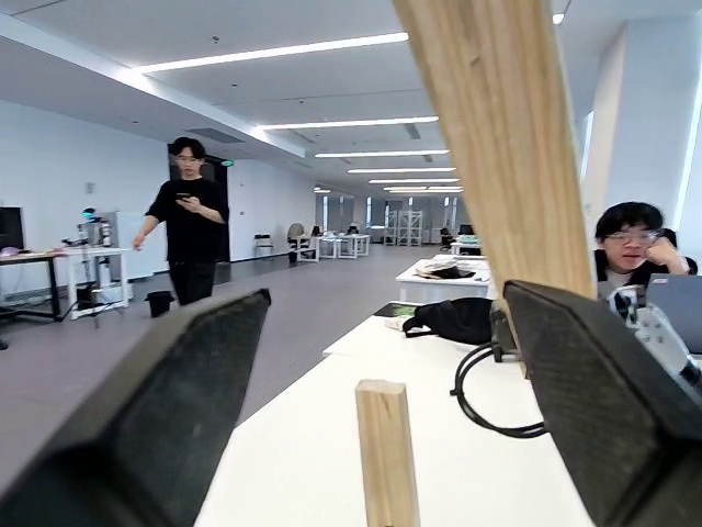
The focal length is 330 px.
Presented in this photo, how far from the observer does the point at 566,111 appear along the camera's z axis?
0.151 m

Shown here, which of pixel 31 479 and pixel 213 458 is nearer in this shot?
pixel 31 479

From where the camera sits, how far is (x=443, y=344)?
35.42 inches

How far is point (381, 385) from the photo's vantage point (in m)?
0.152

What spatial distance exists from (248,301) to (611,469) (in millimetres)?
82

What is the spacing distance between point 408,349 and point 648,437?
826mm

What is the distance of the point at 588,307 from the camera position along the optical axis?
0.222ft

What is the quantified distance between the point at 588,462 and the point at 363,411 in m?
0.101

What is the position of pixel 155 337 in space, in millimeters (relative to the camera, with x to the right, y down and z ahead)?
(-39, 10, 60)

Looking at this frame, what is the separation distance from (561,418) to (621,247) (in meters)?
1.227

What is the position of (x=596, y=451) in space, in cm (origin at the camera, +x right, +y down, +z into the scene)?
(4.1, 3.1, 6.1)

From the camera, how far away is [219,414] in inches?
2.76

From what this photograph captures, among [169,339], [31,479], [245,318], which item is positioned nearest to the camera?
[31,479]

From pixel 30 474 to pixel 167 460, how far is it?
0.018 m

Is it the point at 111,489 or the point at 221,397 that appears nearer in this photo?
the point at 111,489

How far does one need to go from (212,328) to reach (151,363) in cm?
1.4

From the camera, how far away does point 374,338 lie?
930mm

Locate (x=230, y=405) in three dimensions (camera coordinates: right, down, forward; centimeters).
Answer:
(-3.1, 2.8, 7.5)

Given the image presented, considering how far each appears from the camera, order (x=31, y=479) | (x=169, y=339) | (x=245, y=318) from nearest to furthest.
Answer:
(x=31, y=479), (x=169, y=339), (x=245, y=318)

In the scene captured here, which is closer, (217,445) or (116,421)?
(116,421)

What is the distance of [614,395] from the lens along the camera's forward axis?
0.183 ft

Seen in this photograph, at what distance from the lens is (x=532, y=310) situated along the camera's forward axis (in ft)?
0.268

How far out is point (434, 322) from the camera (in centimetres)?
91.6
